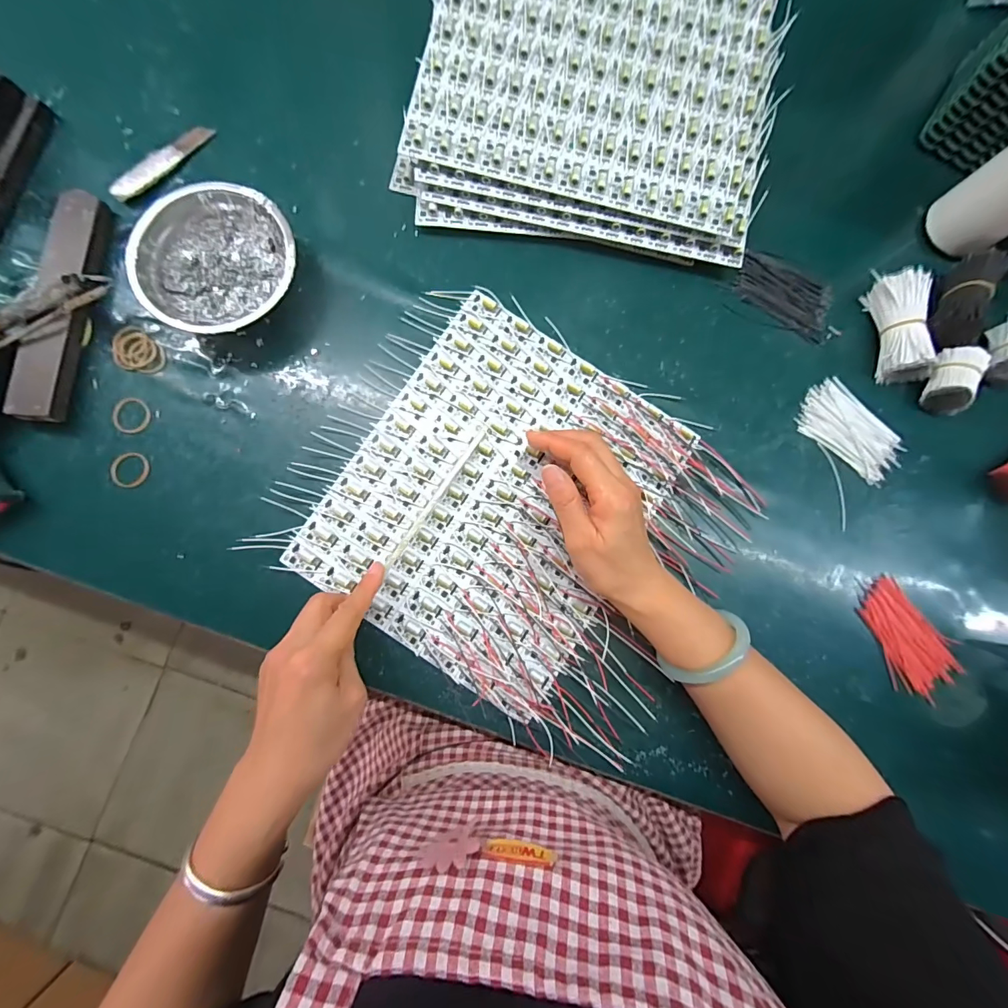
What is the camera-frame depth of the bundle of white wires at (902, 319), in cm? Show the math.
Edge pixels: (894, 272), (906, 382)
Actual size parallel to the image plane: about 9.9 cm
Apparent size = sqrt((906 - 894)^2 + (382 - 272)^2) = 111 px
Focal length: about 430 px
Depth = focal length * actual size / apparent size = 430 * 9.9 / 111 = 38.4 cm
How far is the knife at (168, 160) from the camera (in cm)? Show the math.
Edge pixels: (114, 198), (207, 127)
Actual size parallel to the image plane: about 10.5 cm
Apparent size = sqrt((207 - 114)^2 + (198 - 127)^2) = 117 px
Depth = focal length * actual size / apparent size = 430 * 10.5 / 117 = 38.6 cm
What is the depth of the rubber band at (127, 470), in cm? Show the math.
Edge pixels: (108, 470), (151, 470)
Actual size parallel to the image plane: about 3.6 cm
Apparent size = 151 - 108 = 43 px
Depth = focal length * actual size / apparent size = 430 * 3.6 / 43 = 36.0 cm
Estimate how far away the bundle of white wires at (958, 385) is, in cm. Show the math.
Edge pixels: (969, 346), (939, 415)
Actual size parallel to the image plane: about 6.7 cm
Apparent size = sqrt((969 - 939)^2 + (415 - 346)^2) = 75 px
Depth = focal length * actual size / apparent size = 430 * 6.7 / 75 = 38.4 cm
